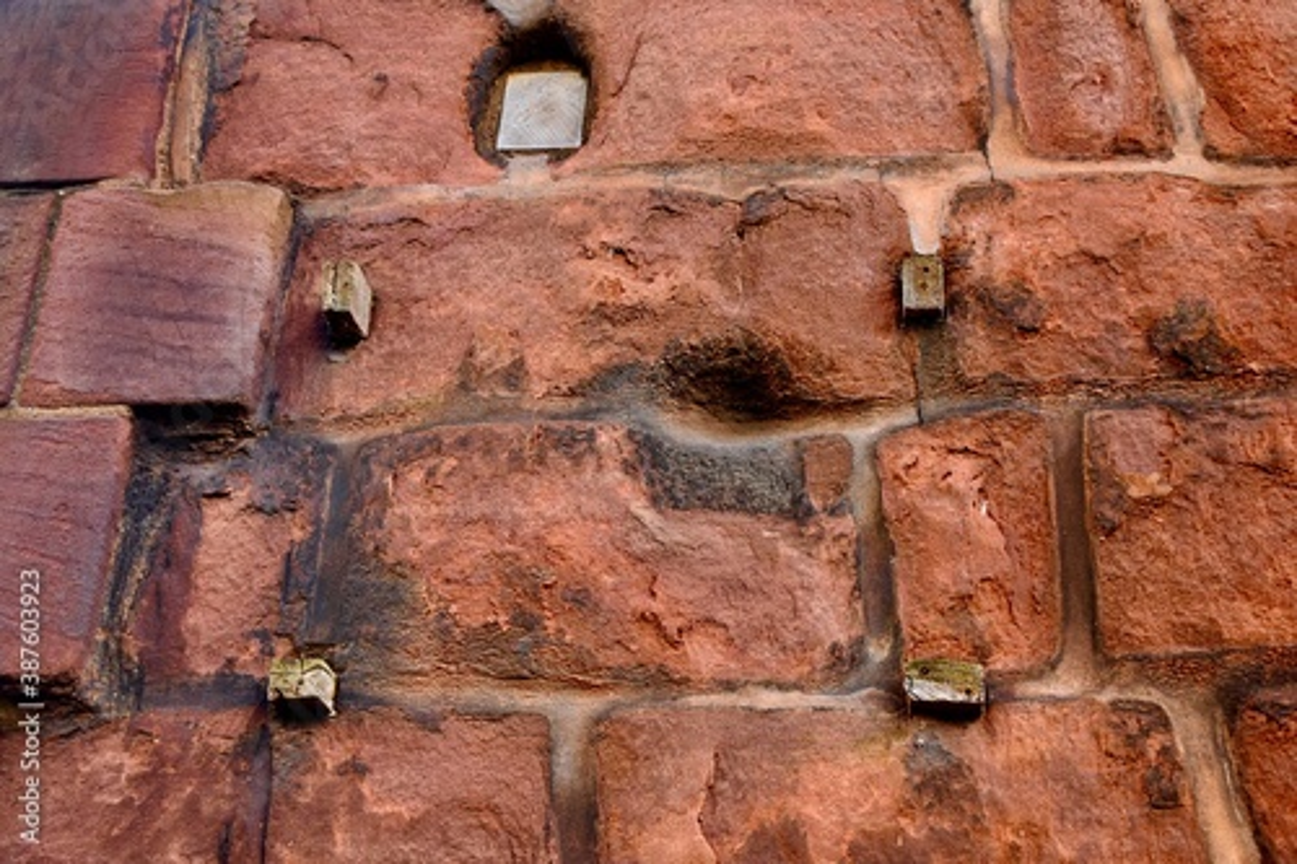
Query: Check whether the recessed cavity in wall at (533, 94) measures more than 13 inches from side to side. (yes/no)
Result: no
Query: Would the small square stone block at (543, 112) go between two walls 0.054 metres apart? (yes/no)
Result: no
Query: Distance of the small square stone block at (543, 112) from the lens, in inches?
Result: around 96.3 inches
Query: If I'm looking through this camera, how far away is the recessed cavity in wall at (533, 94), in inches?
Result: around 97.2 inches
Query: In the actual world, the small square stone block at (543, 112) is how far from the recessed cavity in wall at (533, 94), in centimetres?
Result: around 3.7 centimetres
